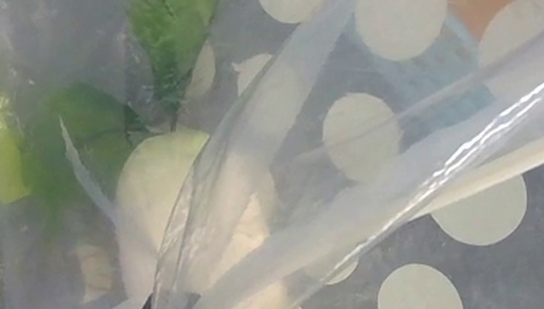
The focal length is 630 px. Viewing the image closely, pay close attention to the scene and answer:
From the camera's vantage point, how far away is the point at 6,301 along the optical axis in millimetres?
274

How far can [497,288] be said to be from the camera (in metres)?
0.424

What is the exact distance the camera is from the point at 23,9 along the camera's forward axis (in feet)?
0.935

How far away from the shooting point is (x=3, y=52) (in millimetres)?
279

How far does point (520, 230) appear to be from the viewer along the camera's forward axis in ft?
1.420

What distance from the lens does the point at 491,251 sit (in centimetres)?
42.1
